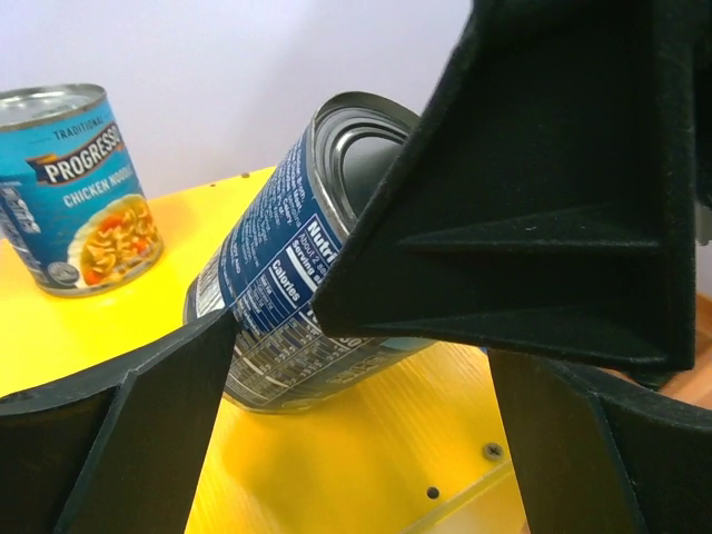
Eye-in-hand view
| 3D dist point (206,505) to point (523,131) | 17.7 cm |
| est. distance the blue Progresso can @ (72,189) to point (201,231) | 10.4 cm |
| nearer item, point (218,369) vs the blue Progresso can @ (72,189) | point (218,369) |
| depth reading for point (161,217) | 36.1 cm |
| viewer distance to point (206,505) | 17.1 cm |
| measured depth of point (268,434) | 19.5 cm |
| distance between point (161,217) and point (243,144) | 24.7 cm |
| estimated depth of point (243,144) | 57.5 cm |
